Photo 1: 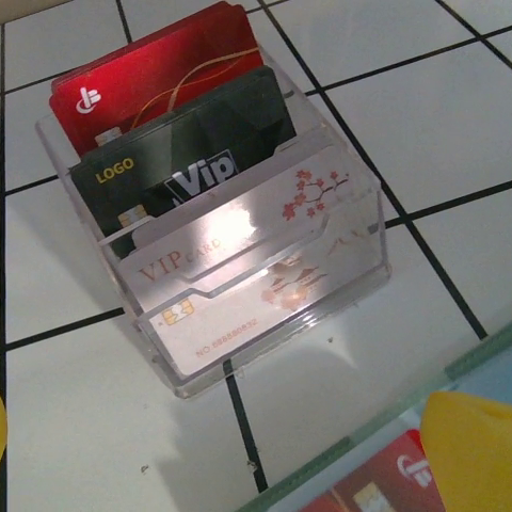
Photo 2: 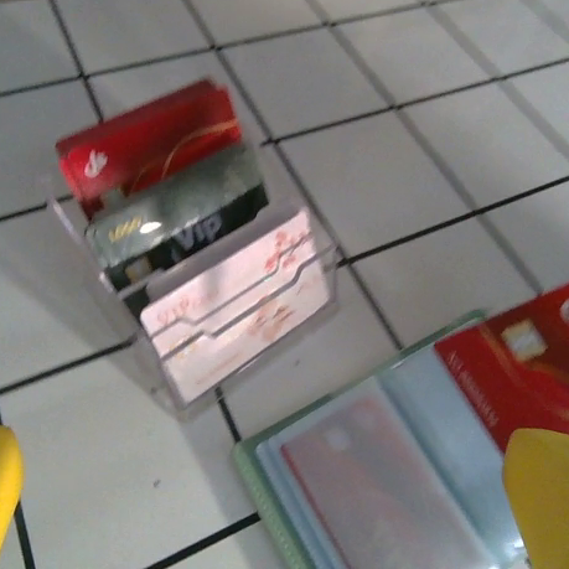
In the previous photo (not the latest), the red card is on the left.
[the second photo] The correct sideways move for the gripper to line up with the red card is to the right.
